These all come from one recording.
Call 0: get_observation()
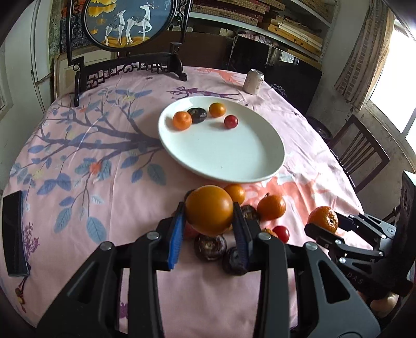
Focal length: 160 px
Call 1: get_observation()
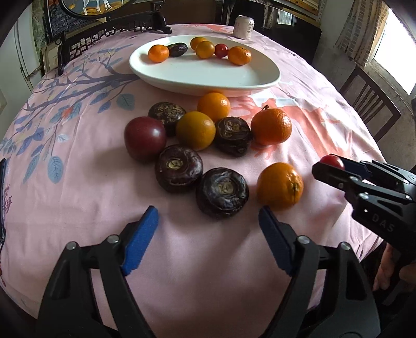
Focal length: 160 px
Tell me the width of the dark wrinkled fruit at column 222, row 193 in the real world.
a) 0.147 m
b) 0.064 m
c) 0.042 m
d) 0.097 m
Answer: c)
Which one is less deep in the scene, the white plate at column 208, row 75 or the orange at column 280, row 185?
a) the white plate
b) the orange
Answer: b)
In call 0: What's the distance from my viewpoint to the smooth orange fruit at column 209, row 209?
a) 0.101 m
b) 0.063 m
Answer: a)
